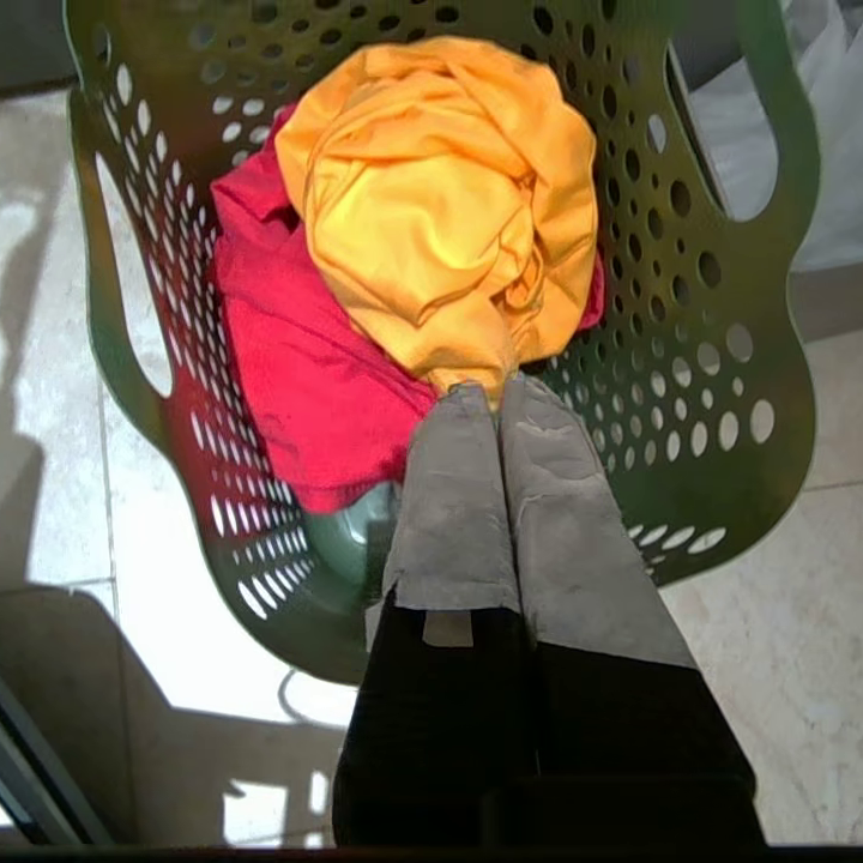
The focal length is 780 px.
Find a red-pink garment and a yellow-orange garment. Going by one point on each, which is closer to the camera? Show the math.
Red-pink garment: pixel (339, 403), depth ≈ 50.7 cm
Yellow-orange garment: pixel (435, 142), depth ≈ 42.5 cm
Depths: 42.5 < 50.7
Closer: yellow-orange garment
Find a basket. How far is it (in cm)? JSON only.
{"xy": [681, 379], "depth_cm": 44.8}
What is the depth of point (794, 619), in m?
0.645
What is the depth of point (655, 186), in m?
0.418
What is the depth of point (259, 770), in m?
0.578
